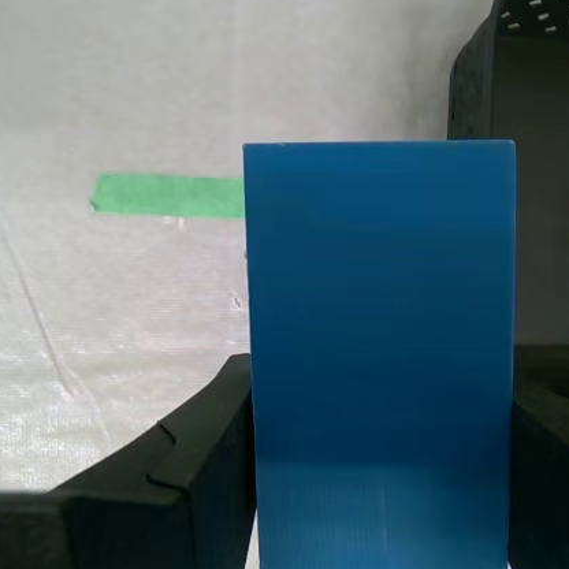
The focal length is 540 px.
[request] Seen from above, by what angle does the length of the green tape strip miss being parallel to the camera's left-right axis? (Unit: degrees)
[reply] 2°
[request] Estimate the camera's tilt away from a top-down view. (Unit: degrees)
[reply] 4°
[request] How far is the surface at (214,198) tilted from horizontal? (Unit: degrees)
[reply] 0°
